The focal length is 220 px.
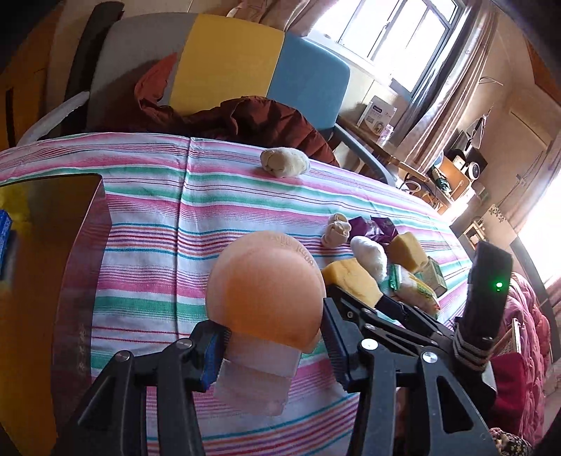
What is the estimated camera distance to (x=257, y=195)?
274 mm

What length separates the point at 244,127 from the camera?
1.641 ft

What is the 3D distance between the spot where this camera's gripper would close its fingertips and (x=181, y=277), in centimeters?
8.4

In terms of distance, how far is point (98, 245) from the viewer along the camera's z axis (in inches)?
5.12

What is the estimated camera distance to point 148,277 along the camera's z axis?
0.493ft

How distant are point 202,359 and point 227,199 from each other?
20.5cm

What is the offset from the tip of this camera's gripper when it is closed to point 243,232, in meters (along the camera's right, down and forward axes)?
(-0.033, -0.048, 0.092)

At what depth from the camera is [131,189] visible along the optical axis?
20.0 centimetres

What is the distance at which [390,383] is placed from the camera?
0.167 ft

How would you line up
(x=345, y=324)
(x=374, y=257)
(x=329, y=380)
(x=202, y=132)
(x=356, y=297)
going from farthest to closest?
1. (x=202, y=132)
2. (x=374, y=257)
3. (x=356, y=297)
4. (x=329, y=380)
5. (x=345, y=324)

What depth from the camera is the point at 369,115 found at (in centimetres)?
101.3

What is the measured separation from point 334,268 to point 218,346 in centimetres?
12.6

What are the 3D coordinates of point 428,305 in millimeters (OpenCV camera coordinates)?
(215, 85, 239)

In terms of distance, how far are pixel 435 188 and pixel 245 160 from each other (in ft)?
5.907

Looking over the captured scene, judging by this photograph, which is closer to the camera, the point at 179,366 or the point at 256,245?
the point at 179,366

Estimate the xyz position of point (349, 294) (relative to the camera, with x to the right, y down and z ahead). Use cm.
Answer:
(6.1, 4.0, 16.7)

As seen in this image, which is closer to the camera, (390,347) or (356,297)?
(390,347)

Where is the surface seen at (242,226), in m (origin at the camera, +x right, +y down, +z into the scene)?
(-0.035, -0.019, 0.227)

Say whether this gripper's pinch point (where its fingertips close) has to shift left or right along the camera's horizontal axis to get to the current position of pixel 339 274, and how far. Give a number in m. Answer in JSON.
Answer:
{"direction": "right", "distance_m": 0.055}

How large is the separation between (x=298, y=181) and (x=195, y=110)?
64.4 centimetres

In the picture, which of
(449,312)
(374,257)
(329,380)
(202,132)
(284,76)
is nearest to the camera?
(329,380)

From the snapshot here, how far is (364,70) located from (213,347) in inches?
62.00

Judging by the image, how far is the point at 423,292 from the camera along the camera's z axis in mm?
238

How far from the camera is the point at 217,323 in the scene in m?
0.094

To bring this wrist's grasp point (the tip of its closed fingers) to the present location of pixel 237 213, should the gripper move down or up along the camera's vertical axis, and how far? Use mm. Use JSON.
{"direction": "up", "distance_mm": 71}

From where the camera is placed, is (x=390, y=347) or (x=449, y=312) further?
(x=449, y=312)

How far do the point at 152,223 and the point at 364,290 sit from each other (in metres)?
0.208
